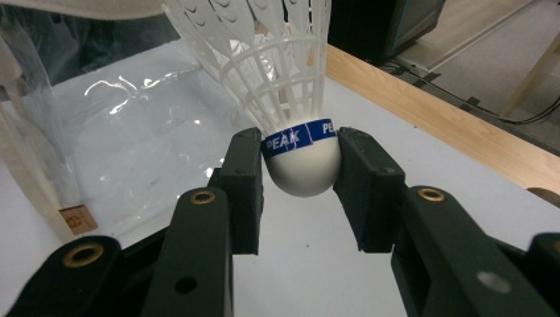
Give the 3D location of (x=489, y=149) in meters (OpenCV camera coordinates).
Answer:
(0.258, -0.010, 0.351)

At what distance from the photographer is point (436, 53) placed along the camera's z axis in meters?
1.75

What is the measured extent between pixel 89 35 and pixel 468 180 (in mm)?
466

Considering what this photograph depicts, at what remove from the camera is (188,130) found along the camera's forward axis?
0.35m

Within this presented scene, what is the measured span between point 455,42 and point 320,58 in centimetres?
217.3

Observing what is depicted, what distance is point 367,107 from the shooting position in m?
0.37

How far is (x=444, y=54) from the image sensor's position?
173.9 cm

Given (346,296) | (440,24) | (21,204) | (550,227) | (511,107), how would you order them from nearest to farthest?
(346,296), (550,227), (21,204), (511,107), (440,24)

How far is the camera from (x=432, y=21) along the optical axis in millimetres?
1723

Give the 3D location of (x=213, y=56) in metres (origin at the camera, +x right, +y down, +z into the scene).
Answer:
(-0.023, -0.035, 0.098)

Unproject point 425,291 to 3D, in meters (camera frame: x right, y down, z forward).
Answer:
(0.034, 0.031, 0.065)

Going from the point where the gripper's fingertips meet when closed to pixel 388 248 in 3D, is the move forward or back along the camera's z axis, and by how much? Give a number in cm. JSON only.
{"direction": "back", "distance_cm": 2.8}

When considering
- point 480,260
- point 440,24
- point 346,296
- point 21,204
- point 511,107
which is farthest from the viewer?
point 440,24

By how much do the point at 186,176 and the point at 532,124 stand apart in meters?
1.67

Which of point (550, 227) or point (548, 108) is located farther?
point (548, 108)

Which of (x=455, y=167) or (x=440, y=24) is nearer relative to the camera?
(x=455, y=167)

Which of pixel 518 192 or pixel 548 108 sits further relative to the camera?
pixel 548 108

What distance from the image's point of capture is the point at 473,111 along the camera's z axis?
1406mm

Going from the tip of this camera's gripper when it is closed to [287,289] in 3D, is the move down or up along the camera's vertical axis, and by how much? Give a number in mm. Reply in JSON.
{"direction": "down", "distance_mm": 100}

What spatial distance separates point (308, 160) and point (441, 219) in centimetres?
4.5

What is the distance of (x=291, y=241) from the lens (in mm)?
260

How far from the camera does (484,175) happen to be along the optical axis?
0.30m

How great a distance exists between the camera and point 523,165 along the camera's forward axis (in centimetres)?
33.4

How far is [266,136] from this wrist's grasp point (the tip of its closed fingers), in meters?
0.02

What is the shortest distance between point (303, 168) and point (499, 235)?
0.844 feet

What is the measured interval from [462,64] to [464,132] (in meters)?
1.64

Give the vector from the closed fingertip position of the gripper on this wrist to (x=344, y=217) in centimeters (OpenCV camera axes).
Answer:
(5.3, 5.0, 16.1)
